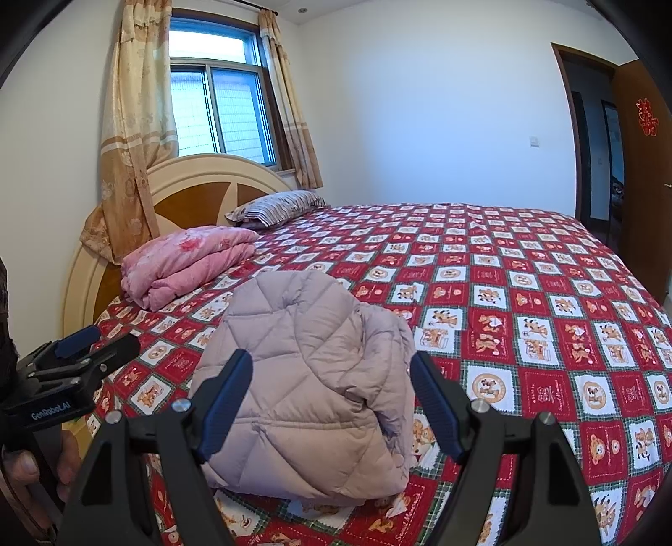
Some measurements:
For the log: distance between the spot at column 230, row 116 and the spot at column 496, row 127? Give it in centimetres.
203.6
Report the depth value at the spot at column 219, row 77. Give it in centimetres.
126.1
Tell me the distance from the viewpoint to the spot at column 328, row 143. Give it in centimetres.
202.1
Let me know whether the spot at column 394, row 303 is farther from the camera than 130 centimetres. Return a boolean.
False
